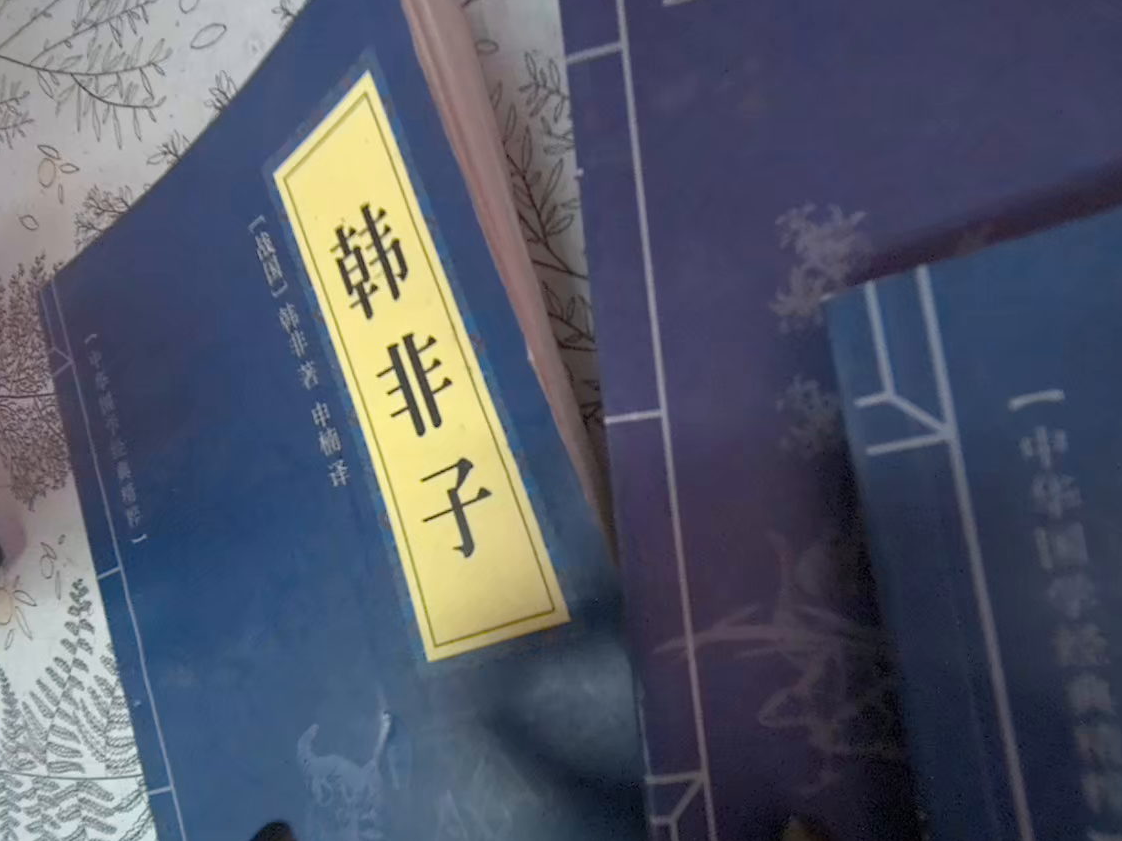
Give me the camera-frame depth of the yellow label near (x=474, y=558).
Relative to the camera, the yellow label near (x=474, y=558) sits at a depth of 11.5 cm.
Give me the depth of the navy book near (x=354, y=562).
Relative to the camera, the navy book near (x=354, y=562) sits at a depth of 12.6 cm.
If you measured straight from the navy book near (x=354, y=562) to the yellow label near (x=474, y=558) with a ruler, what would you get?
The direct distance between the navy book near (x=354, y=562) and the yellow label near (x=474, y=558) works out to 2.6 cm.
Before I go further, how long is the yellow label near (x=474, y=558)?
The true length of the yellow label near (x=474, y=558), not its pixel size, is 9.3 cm.
